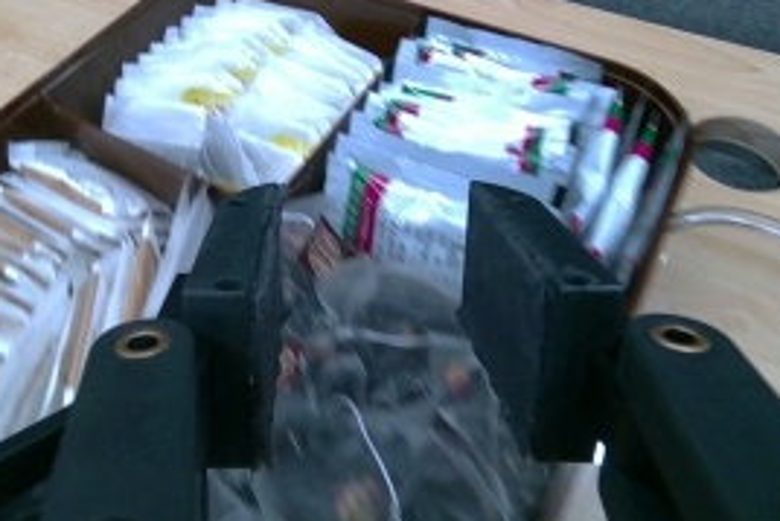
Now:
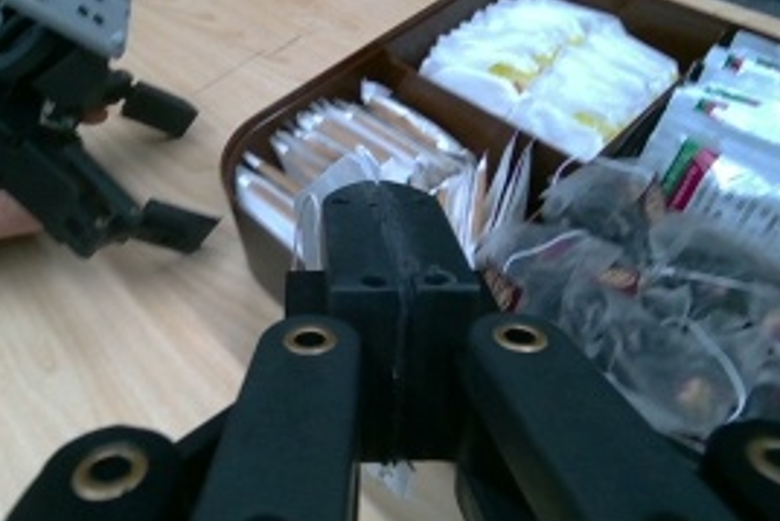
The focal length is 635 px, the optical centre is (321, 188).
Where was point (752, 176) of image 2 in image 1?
[425, 198]
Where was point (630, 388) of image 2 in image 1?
[274, 519]
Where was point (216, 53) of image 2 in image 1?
out of view
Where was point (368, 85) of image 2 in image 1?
[20, 148]
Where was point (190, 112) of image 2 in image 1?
out of view
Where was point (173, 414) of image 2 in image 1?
out of view
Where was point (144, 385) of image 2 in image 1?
out of view
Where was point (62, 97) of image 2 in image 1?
out of view
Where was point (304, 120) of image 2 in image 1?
out of view
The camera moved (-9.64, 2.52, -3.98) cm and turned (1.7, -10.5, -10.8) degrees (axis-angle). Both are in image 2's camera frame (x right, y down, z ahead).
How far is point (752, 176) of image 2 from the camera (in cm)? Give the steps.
Match in image 1: (425, 198)
Lens distortion: small
With the camera's turn undone = (425, 198) rotated by (-1.7, 10.5, 10.8) degrees = (543, 249)
Shift in x = 543 - 752 = -209 px
Pixels from centre = 543 - 321 = 222 px
Depth = (focal length × move right - pixels from centre × move ahead) / shift = (635 × (-9.64) - 222 × (-3.98)) / (-209) = (-6121.4 - (-883.56)) / (-209) = -5237.84 / (-209) = 25.1 cm
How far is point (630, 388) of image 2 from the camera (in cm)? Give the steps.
Match in image 1: (274, 519)
Lens distortion: small
With the camera's turn undone = (274, 519) rotated by (-1.7, 10.5, 10.8) degrees = (326, 537)
Shift in x = 326 - 630 = -304 px
Pixels from centre = 326 - 321 = 5 px
Depth = (focal length × move right - pixels from centre × move ahead) / shift = (635 × (-9.64) - 5 × (-3.98)) / (-304) = (-6121.4 - (-19.9)) / (-304) = -6101.5 / (-304) = 20.1 cm
